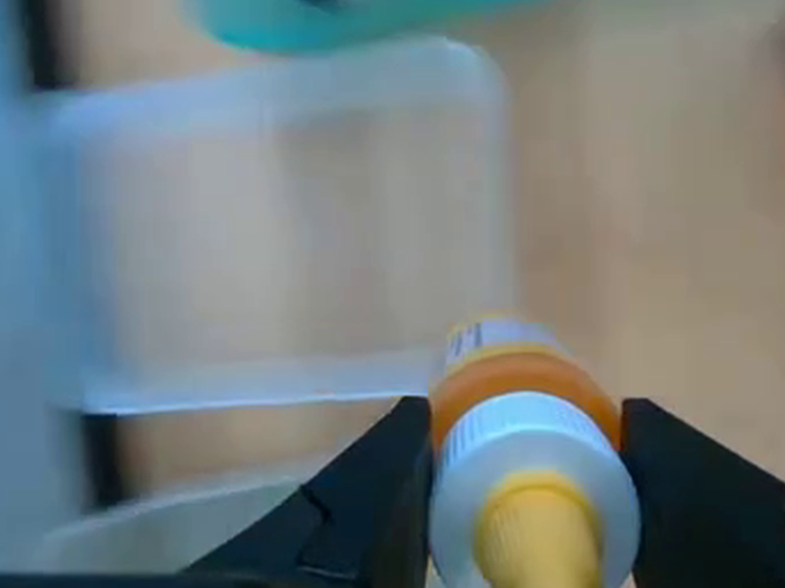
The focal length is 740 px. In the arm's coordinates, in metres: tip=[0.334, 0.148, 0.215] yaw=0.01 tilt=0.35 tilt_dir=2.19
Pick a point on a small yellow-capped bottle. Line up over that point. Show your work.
Small yellow-capped bottle: at (520, 481)
Going straight down, the gripper lands at: (521, 431)
Offset right in the picture: about 0.002 m
Offset up in the picture: about -0.001 m
Picture right, in the arm's axes = (cos(yaw), sin(yaw)) = (cos(0.01), sin(0.01)) = (1.000, 0.010)
Picture up, in the arm's axes = (-sin(yaw), cos(yaw)) = (-0.010, 1.000)
Move = offset right * picture right + offset up * picture up = 0.002 * (1.000, 0.010) + (-0.001) * (-0.010, 1.000) = (0.002, -0.001) m
Goal = tip + move = (0.334, 0.148) + (0.002, -0.001) = (0.336, 0.147) m
Length of the move = sqrt(0.002^2 + (-0.001)^2) = 0.002 m
Lined up to begin with (within 0.02 m)? 0.002 < 0.02, so yes
